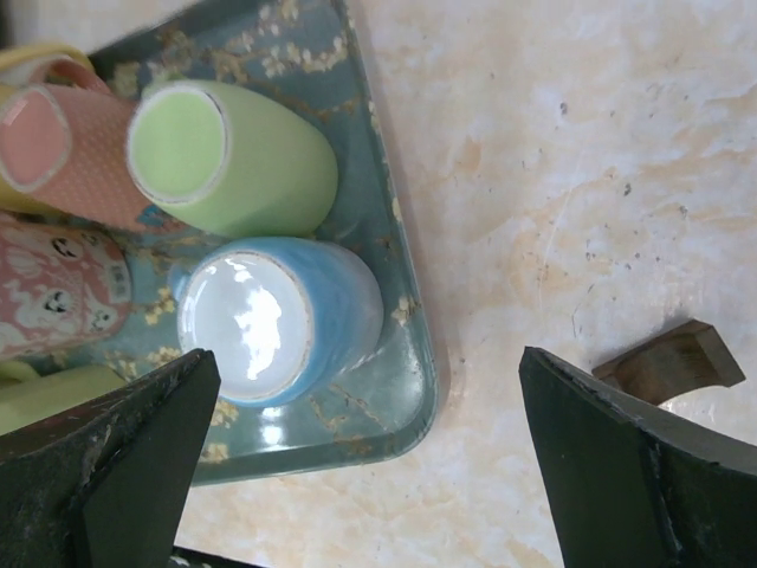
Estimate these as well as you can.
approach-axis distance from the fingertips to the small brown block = 6 centimeters.
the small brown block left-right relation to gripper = Right.
